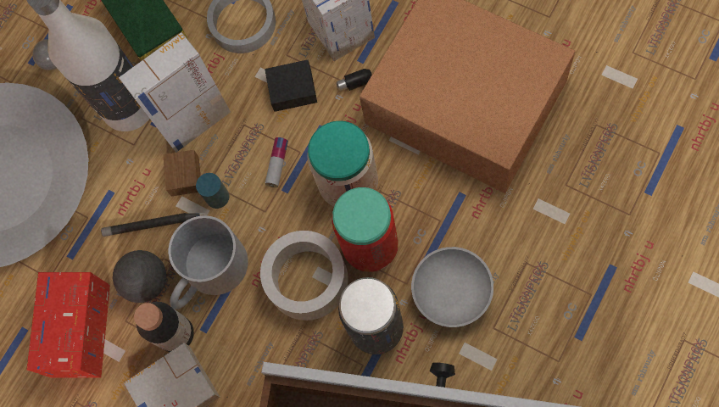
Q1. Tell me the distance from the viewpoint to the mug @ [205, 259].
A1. about 1.24 m

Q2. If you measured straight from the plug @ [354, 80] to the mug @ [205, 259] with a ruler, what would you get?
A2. about 0.31 m

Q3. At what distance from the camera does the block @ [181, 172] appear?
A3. about 1.26 m

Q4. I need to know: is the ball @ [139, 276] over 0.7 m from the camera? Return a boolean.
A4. true

